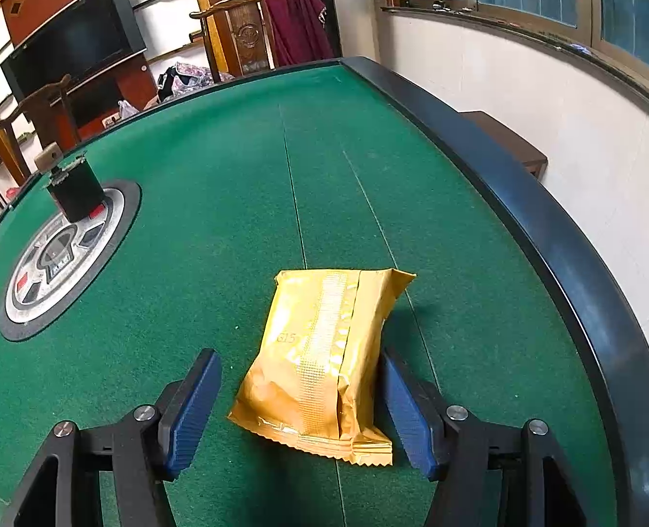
Q1. dist the gold snack packet at pixel (328, 353) to the green table at pixel (216, 232)? (in cm)
A1. 13.5 cm.

Q2. Which is the closer of the two, the spot at (387, 87) or the gold snack packet at pixel (328, 353)?
A2. The gold snack packet at pixel (328, 353).

Q3. From this vantage point, how far off is the spot at (198, 183)? (in cm)
A3. 25.1 cm.

Q4. Where along the depth axis is the green table at pixel (216, 232), counting from the camera? (in cm)
A4. 20.1 cm.

Q5. Along the viewing direction, how far away is the spot at (65, 364)? (in cm)
A5. 13.7 cm.

Q6. Let me know how far beyond the spot at (466, 299) the spot at (488, 127) sits along the viewing direction. (in cm)
A6. 73.3 cm.

